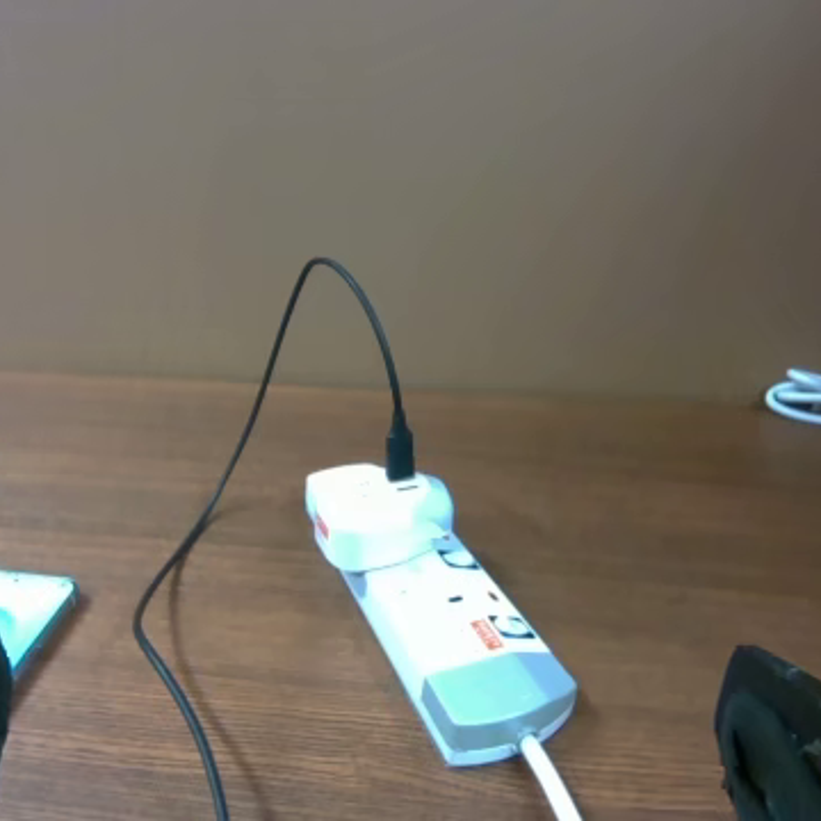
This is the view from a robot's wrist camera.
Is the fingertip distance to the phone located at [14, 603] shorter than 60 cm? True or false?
true

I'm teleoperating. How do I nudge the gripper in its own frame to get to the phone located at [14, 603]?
left by 17.7 cm / down by 17.1 cm / forward by 22.2 cm

